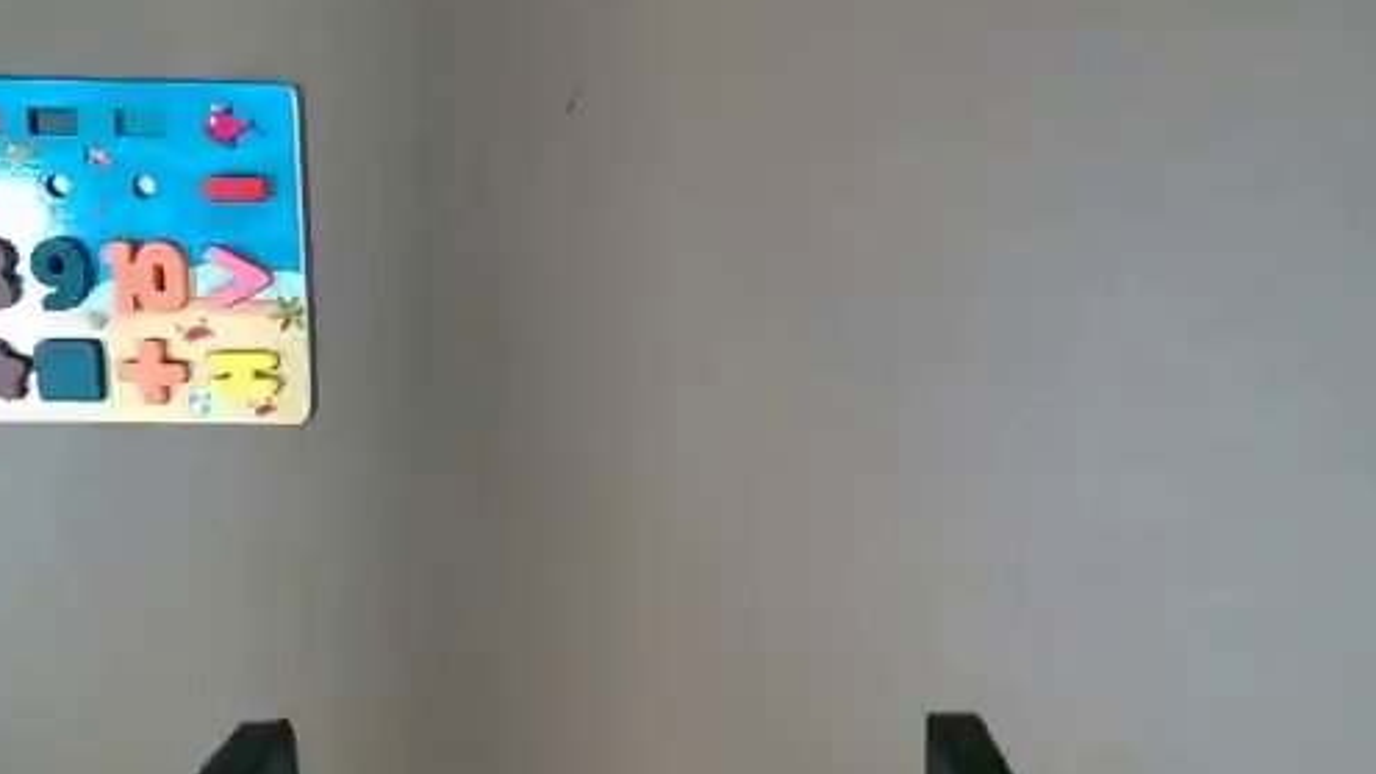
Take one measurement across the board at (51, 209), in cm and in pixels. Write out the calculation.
True size ≈ 17.9 cm
Opposite edges: (48, 421), (53, 80)
Apparent size = √((53 - 48)² + (421 - 80)²) = 341 px
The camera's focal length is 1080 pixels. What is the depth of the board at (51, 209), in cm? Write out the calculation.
Depth = focal length × true size / apparent size = 1080 × 17.9 / 341 = 56.7 cm
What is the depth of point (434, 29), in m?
0.541
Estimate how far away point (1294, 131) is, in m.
0.546
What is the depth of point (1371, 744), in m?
0.608
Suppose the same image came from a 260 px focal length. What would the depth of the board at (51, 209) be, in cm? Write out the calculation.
Depth = focal length × true size / apparent size = 260 × 17.9 / 341 = 13.6 cm
